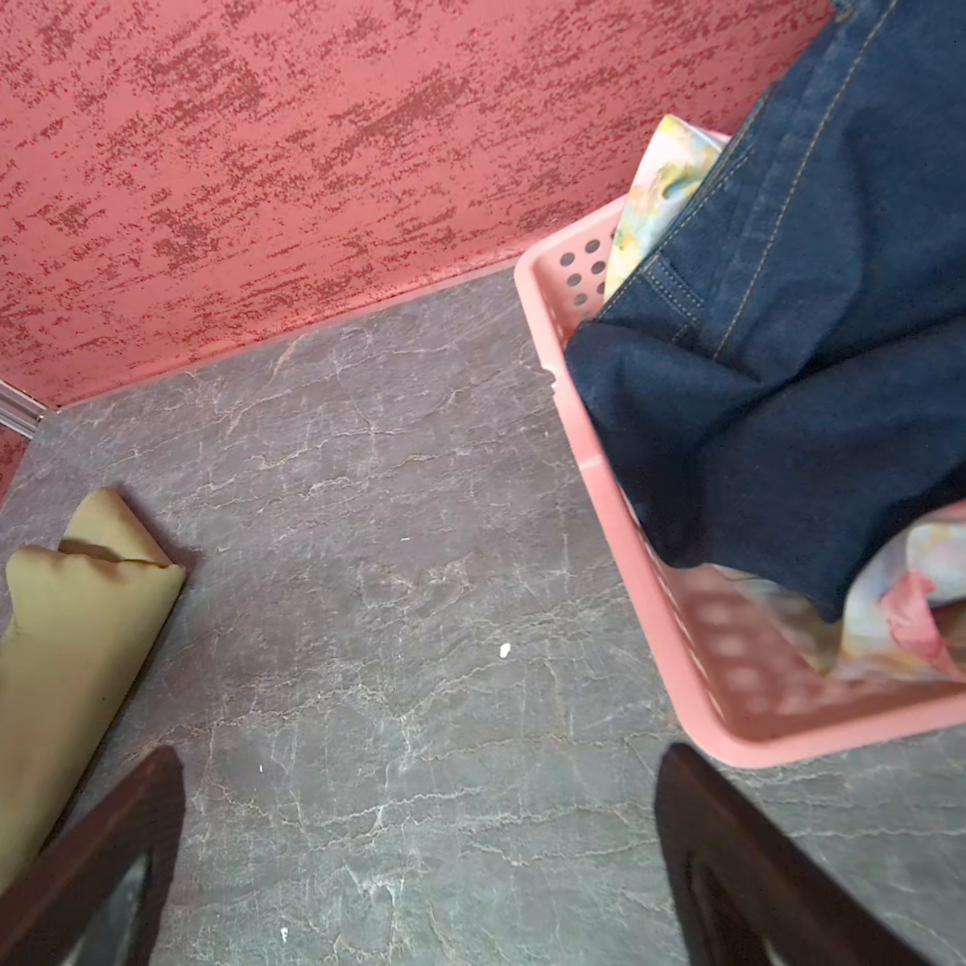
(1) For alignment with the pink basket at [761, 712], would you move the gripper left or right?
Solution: right
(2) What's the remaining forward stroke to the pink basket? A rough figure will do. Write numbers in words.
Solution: eleven centimetres
